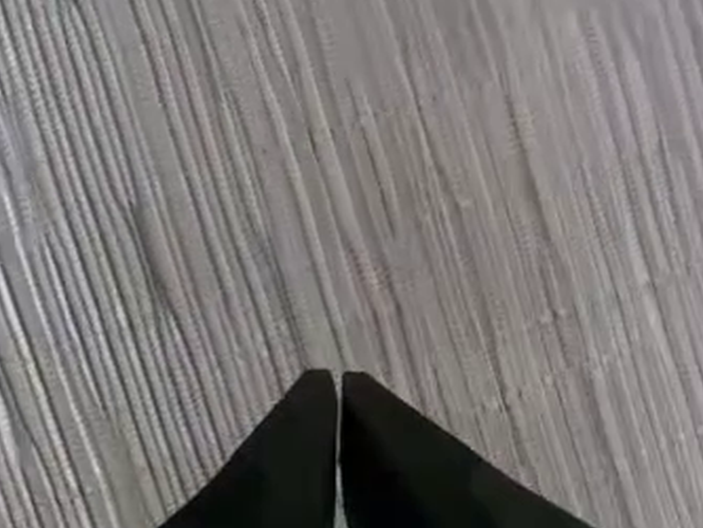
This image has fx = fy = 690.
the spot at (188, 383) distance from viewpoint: 11.5 cm
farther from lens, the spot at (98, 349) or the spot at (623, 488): the spot at (623, 488)
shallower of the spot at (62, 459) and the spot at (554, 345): the spot at (62, 459)
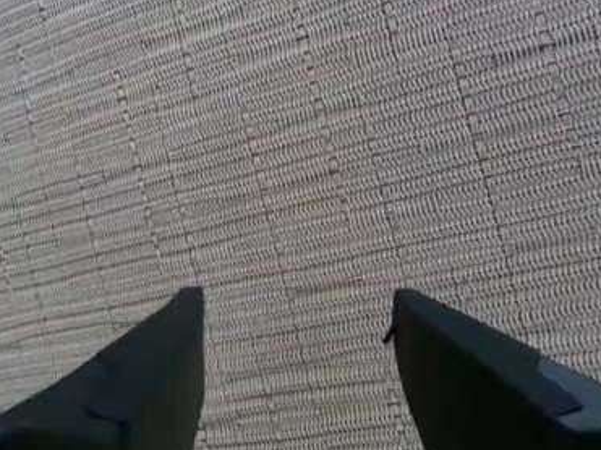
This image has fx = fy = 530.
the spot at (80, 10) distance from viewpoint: 15.8 cm
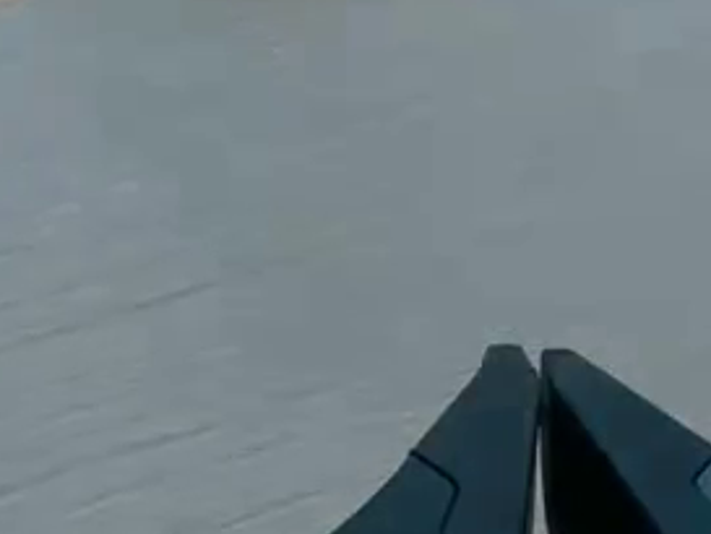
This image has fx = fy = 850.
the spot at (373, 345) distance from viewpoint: 31.3 cm
